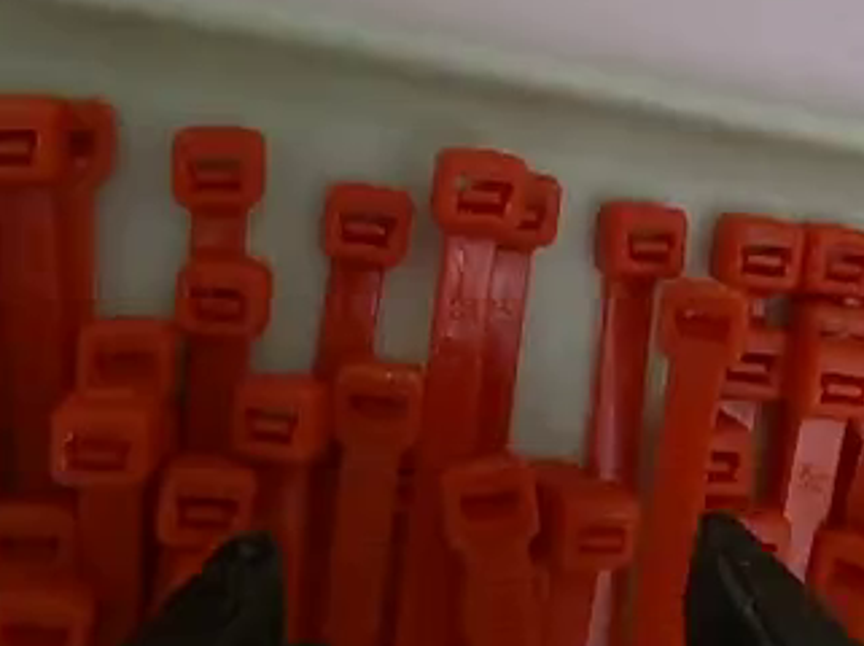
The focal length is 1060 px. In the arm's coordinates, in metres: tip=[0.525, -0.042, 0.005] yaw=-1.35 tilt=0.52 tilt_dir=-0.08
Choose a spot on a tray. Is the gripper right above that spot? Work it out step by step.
Tray: pixel (407, 90)
Going straight down, the gripper lands at: (466, 536)
Error right in the image ≈ -0.005 m
Error up in the image ≈ 0.046 m
Image right, in the arm's axes = (cos(yaw), sin(yaw)) = (cos(-1.35), sin(-1.35)) = (0.219, -0.976)
Image up, in the arm's axes = (-sin(yaw), cos(yaw)) = (0.976, 0.219)
Move = error right * image right + error up * image up = -0.005 * (0.219, -0.976) + 0.046 * (0.976, 0.219) = (0.044, 0.015) m
Goal = tip + move = (0.525, -0.042) + (0.044, 0.015) = (0.569, -0.027) m
Length of the move = sqrt(0.044^2 + 0.015^2) = 0.046 m
Lined up (within 0.02 m)? 0.046 >= 0.02, so no
